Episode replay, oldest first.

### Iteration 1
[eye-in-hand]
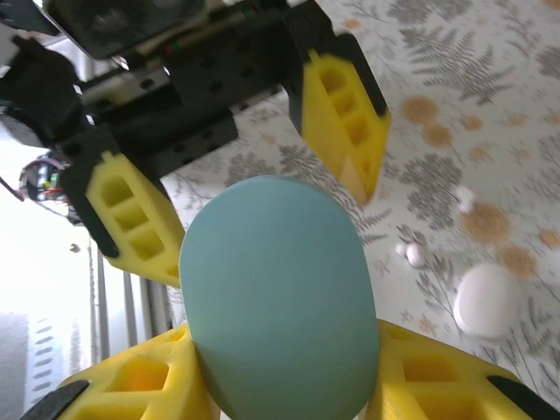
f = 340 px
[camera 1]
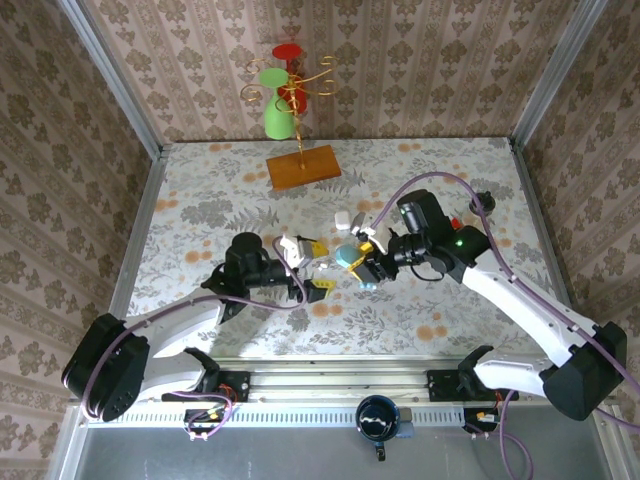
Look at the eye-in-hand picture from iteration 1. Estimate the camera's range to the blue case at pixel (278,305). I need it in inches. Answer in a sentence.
The distance from the camera to the blue case at pixel (278,305) is 2.7 in.
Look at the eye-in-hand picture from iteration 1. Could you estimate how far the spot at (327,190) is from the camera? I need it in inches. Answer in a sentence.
The range from the camera to the spot at (327,190) is 14.2 in.

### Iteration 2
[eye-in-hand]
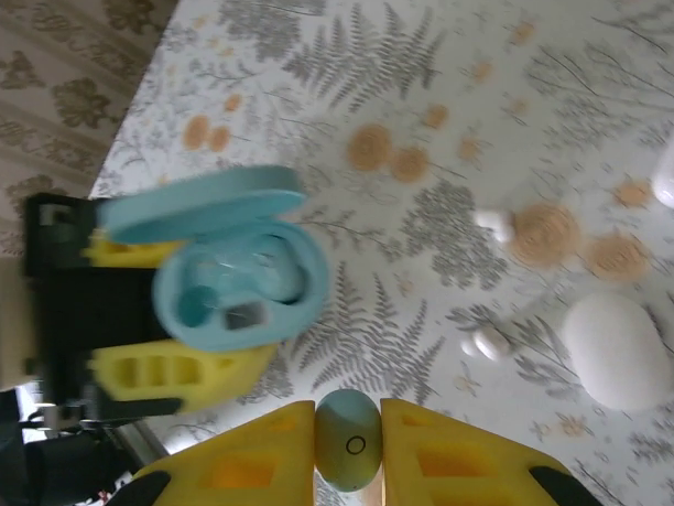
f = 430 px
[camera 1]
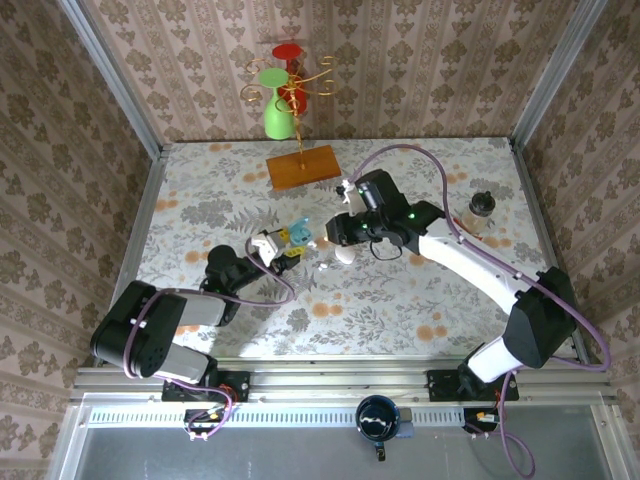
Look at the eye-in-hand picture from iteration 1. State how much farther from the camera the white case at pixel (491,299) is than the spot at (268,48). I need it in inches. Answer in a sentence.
The distance from the camera to the white case at pixel (491,299) minus the distance to the spot at (268,48) comes out to 4.5 in.
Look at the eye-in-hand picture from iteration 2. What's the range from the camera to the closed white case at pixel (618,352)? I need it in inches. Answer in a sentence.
The z-distance from the camera to the closed white case at pixel (618,352) is 8.2 in.
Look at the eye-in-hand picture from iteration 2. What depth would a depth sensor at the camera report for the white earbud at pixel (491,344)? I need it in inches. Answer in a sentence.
In camera coordinates, the white earbud at pixel (491,344) has a depth of 9.9 in.
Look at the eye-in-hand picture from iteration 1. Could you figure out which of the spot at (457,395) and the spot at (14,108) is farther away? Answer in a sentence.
Measured from the camera, the farther of the spot at (457,395) and the spot at (14,108) is the spot at (14,108).
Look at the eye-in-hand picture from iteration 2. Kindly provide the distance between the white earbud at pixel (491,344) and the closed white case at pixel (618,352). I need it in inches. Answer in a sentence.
Between the white earbud at pixel (491,344) and the closed white case at pixel (618,352), the distance is 2.6 in.
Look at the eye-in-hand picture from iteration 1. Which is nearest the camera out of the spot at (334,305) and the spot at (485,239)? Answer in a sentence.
From the camera's viewpoint, the closer of the spot at (334,305) and the spot at (485,239) is the spot at (334,305).
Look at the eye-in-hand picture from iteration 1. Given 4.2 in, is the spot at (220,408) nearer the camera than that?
Yes
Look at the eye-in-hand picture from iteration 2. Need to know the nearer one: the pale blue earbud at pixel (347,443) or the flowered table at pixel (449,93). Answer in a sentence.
Of the pale blue earbud at pixel (347,443) and the flowered table at pixel (449,93), the camera is closer to the pale blue earbud.
